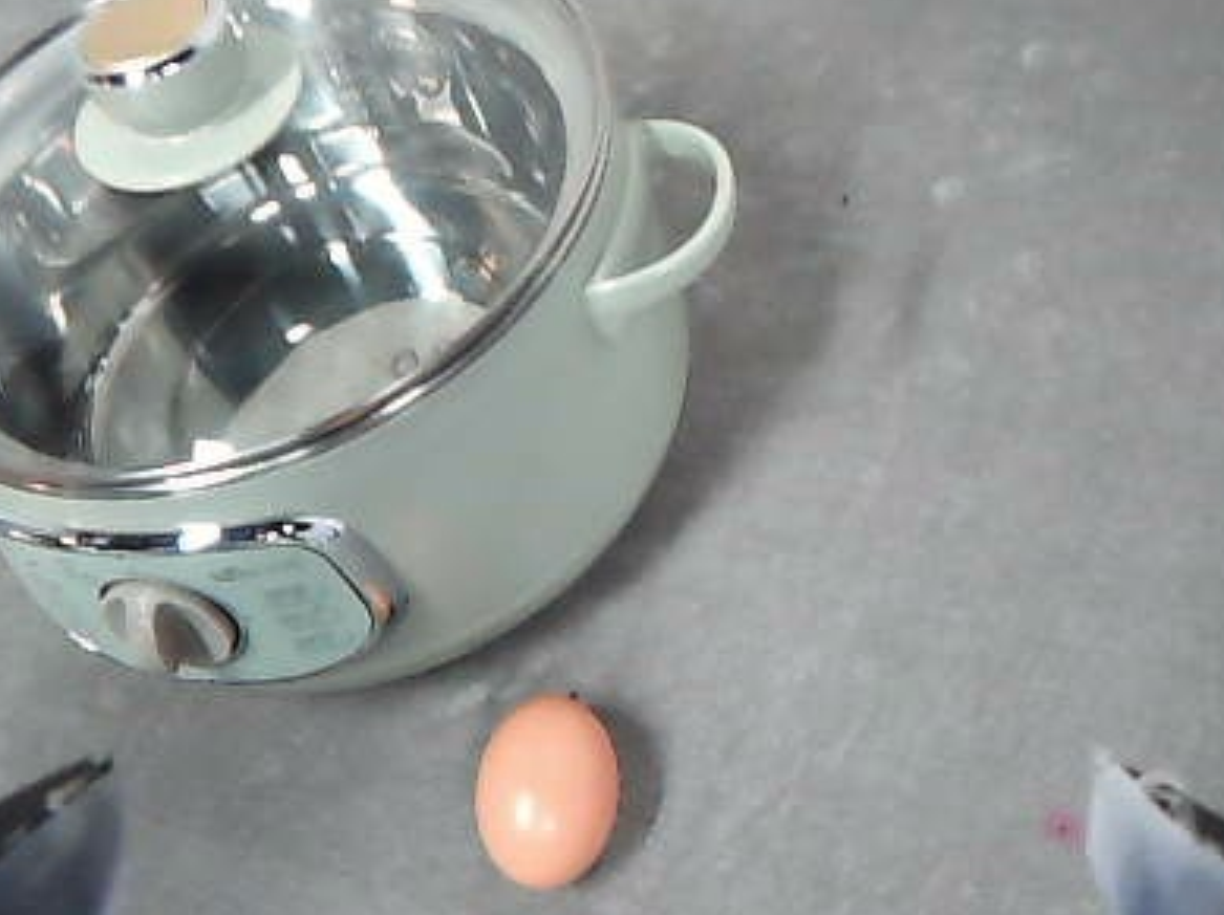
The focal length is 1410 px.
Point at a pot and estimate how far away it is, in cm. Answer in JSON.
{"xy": [278, 309], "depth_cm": 53.5}
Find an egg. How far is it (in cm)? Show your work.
Position in the image: (549, 756)
Opposite edges: (547, 696), (547, 888)
Size in pixels = 888 − 696 = 192 px
Real size ≈ 5.6 cm
Distance from the camera = focal length × real size ÷ size in pixels = 1410 × 5.6 ÷ 192 = 41.1 cm
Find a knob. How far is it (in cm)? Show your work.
Position in the image: (158, 624)
Opposite edges: (102, 625), (234, 625)
Size in pixels = 234 − 102 = 132 px
Real size ≈ 3.8 cm
Distance from the camera = focal length × real size ÷ size in pixels = 1410 × 3.8 ÷ 132 = 40.6 cm
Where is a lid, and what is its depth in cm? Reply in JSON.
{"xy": [243, 205], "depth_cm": 50.8}
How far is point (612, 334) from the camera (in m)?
0.416
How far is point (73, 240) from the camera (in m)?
0.492
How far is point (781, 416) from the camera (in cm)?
51.1
